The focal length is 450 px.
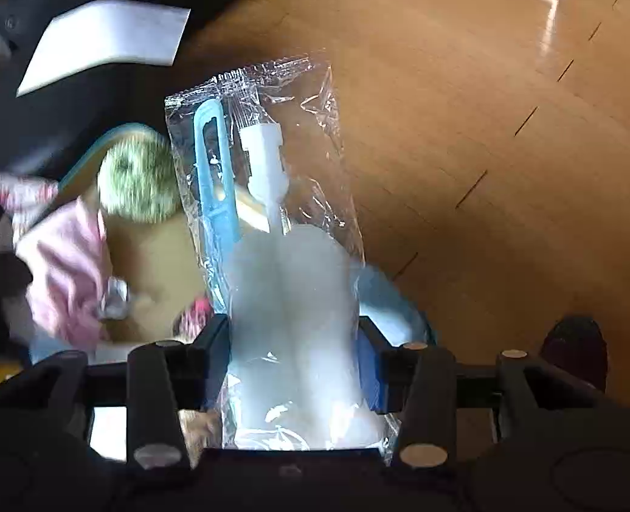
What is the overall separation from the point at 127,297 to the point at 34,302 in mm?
67

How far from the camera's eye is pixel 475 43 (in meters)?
0.797

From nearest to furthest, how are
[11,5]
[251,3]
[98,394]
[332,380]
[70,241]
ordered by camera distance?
[98,394], [332,380], [70,241], [11,5], [251,3]

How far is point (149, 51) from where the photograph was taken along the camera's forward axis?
554 millimetres

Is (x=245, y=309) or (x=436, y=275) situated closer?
(x=245, y=309)

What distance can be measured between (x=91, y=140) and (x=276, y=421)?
51.5 cm

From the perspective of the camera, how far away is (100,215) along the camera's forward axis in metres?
0.287

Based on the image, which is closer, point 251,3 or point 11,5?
point 11,5

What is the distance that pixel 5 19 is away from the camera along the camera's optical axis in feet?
2.013

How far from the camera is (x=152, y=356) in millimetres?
87

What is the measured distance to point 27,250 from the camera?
0.265 metres

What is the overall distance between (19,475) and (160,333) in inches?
9.53

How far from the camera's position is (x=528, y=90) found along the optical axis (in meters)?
0.735

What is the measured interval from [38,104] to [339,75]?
540mm

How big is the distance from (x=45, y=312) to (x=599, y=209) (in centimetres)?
74.0

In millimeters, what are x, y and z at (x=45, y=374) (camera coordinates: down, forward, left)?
(25, 77, 53)

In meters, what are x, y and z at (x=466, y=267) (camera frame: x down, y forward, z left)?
(0.019, 0.635, -0.220)

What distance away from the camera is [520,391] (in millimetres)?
74

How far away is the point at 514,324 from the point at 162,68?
2.024 feet

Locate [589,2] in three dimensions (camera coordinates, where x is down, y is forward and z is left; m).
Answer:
(-0.581, 0.808, -0.666)

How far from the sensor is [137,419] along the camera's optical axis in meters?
0.065

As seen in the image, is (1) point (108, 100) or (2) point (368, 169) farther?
(2) point (368, 169)

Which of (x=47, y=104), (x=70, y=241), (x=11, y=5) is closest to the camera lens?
(x=70, y=241)
